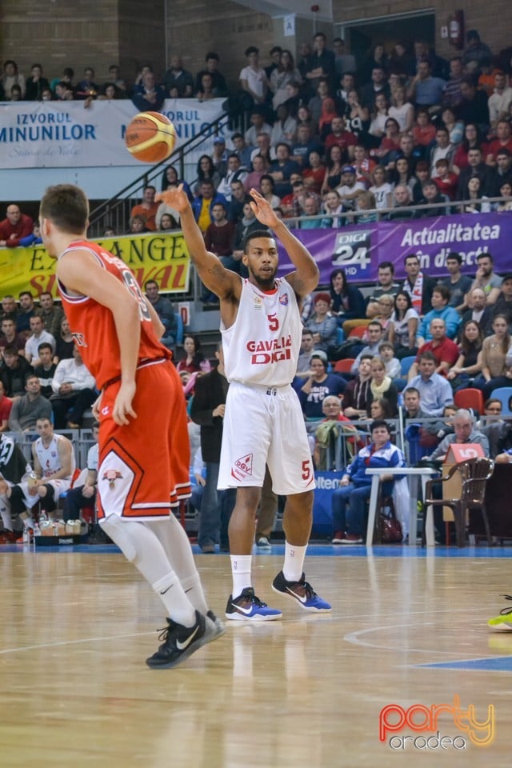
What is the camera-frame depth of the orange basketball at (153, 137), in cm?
715.6
